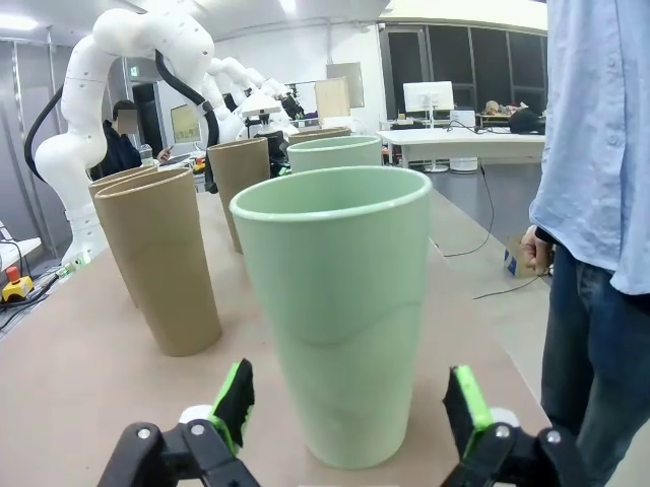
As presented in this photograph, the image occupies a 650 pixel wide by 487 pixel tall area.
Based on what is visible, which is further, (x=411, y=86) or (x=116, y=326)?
(x=411, y=86)

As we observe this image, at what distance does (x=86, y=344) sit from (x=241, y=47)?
5.714 metres

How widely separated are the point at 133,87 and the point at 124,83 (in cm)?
18.3

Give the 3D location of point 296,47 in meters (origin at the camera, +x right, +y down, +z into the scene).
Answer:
(-0.447, -3.197, 4.963)

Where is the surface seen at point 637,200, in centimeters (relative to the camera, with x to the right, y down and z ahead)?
(33.1, -5.8, 27.9)

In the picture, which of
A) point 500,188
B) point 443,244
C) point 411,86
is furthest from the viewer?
point 411,86

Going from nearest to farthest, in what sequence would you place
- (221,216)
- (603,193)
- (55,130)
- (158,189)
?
(158,189), (603,193), (221,216), (55,130)

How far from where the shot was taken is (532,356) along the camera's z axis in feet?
4.605

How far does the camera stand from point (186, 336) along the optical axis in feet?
0.997

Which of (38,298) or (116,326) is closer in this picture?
(116,326)

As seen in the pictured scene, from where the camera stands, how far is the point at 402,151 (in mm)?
1651

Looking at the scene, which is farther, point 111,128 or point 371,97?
point 371,97

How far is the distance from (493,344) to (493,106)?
6.509m

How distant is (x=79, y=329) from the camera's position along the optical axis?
369mm

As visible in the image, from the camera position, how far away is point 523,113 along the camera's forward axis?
5.751 ft

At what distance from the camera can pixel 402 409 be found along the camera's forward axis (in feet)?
0.594

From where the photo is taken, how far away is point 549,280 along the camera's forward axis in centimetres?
195.5

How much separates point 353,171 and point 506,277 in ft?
7.222

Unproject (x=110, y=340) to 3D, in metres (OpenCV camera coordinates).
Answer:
(-0.236, 0.094, 0.344)

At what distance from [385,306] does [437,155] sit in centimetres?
166.6

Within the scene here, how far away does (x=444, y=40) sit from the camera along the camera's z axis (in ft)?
16.555

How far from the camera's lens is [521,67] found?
17.226ft

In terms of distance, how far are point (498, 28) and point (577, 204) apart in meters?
6.510
